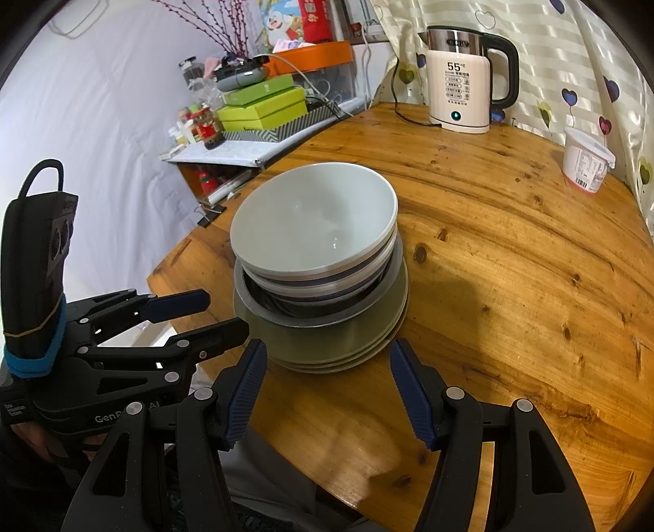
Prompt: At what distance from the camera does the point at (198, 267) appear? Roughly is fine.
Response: around 31 centimeters

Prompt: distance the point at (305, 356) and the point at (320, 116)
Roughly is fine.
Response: around 61 centimeters

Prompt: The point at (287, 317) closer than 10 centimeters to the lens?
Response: no

